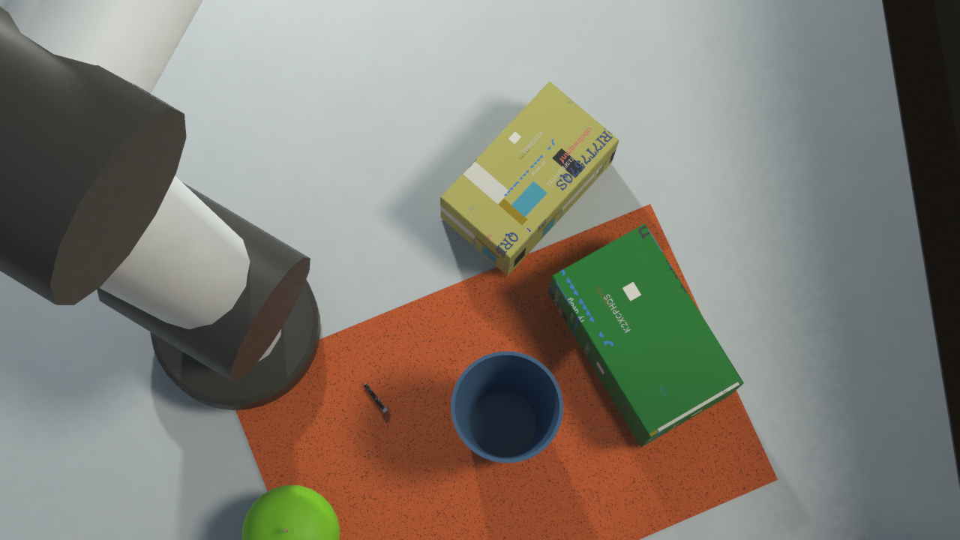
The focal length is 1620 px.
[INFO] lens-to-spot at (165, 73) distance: 1.42 meters
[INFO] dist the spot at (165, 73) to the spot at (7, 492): 0.38 meters
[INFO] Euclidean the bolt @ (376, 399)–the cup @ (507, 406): 0.11 meters
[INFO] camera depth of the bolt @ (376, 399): 1.35 meters
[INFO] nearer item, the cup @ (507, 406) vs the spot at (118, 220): the spot at (118, 220)
